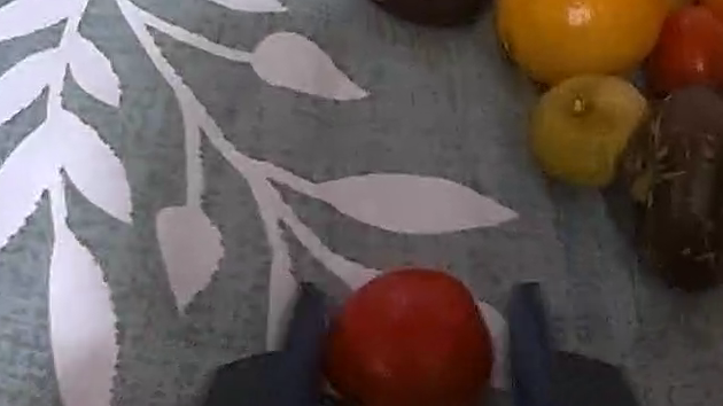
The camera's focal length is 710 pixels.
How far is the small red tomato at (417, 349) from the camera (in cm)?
11.3
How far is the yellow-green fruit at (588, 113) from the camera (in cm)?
16.1
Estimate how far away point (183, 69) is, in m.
0.16
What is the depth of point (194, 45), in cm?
16.8
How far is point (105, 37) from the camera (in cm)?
16.4
